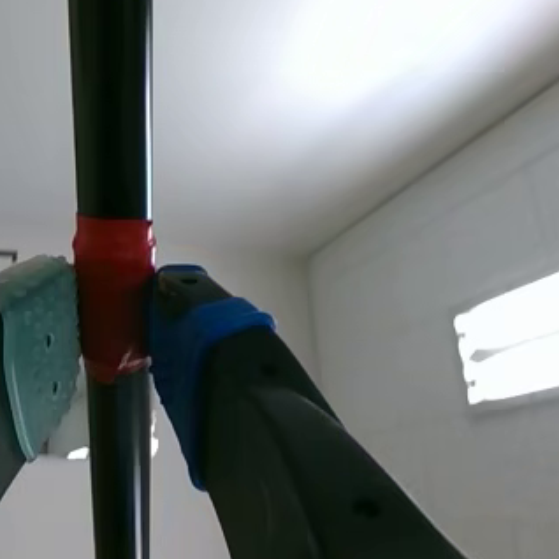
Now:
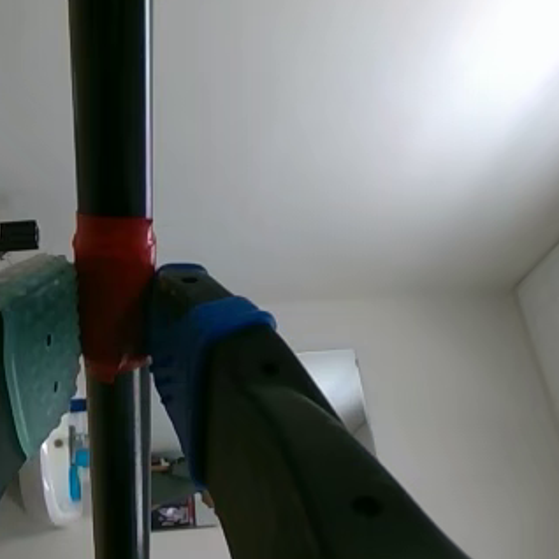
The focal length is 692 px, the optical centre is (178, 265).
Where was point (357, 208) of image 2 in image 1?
[184, 153]
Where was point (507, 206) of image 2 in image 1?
[323, 181]
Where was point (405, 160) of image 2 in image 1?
[243, 115]
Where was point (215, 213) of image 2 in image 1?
[34, 128]
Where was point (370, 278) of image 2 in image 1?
[179, 225]
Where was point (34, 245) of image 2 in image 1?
out of view
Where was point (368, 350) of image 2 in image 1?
hidden
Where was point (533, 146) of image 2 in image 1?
[362, 129]
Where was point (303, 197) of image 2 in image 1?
hidden
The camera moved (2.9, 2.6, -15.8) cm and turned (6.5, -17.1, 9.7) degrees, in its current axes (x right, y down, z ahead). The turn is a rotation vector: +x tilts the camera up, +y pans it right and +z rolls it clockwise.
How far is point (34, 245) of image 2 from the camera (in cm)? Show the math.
Match in image 1: out of view, so can't triangulate
Depth ≈ 186.8 cm
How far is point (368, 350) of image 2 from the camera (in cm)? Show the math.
Match in image 1: hidden, so can't triangulate
Depth ≈ 268.8 cm
